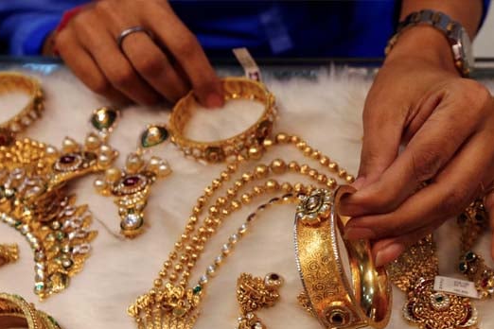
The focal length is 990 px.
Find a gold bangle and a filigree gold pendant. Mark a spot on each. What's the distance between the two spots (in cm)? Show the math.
Gold bangle: pixel (330, 270), depth ≈ 48.4 cm
Filigree gold pendant: pixel (439, 312), depth ≈ 55.6 cm
Gap in the image plane ≈ 7.0 cm
Depth gap = 55.6 − 48.4 = 7.2 cm
Total distance = √(gap in the image plane² + depth gap²) = √(7.0² + 7.2²) = 10.0 cm
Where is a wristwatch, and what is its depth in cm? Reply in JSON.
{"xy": [447, 29], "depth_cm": 61.7}
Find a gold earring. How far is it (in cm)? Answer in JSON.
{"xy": [135, 181], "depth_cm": 63.5}
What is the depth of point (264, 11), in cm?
75.5
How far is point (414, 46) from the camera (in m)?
0.61
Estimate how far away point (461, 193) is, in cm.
53.0
